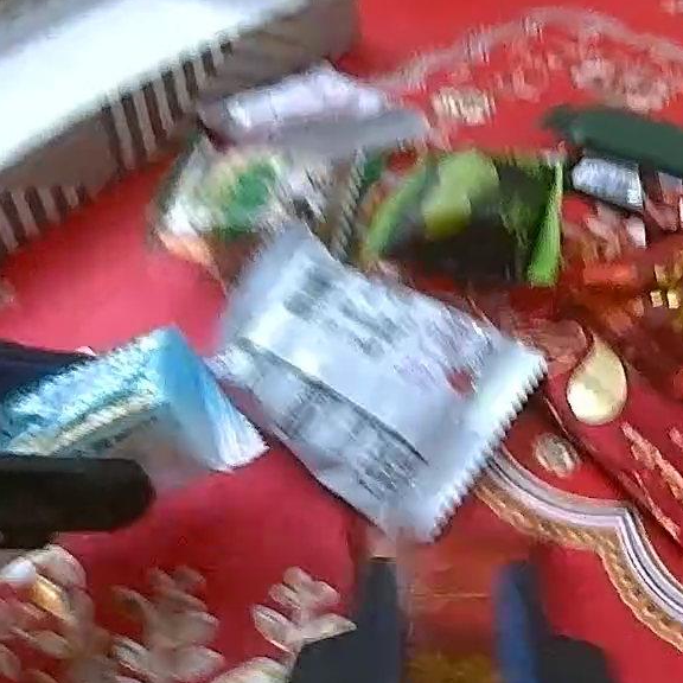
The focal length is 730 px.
How wide is the barcode packet seen at (390, 391), for grasping purposes?
5.2 centimeters

the green packet seen at (468, 215) or the barcode packet seen at (390, 391) nearer to camera
the barcode packet

